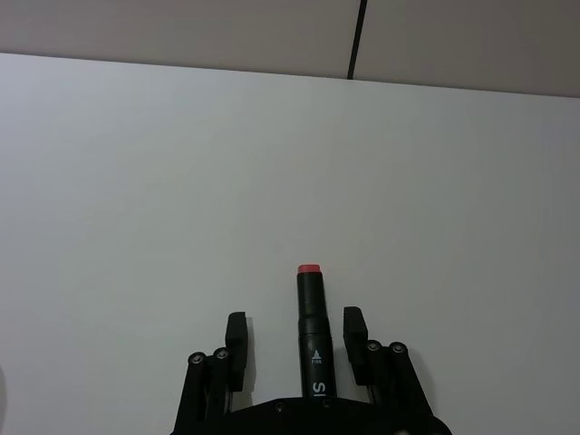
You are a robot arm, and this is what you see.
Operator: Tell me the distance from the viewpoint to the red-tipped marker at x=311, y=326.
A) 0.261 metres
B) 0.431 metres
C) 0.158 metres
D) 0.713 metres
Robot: C
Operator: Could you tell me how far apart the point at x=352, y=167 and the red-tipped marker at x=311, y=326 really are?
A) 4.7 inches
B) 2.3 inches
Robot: A
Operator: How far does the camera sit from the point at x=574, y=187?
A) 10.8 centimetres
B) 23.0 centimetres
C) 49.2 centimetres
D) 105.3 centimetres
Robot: B
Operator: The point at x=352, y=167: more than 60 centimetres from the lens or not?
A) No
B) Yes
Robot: A
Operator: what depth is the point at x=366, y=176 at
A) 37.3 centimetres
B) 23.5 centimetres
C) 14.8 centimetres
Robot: B
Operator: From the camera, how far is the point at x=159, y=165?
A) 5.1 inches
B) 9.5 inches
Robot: B
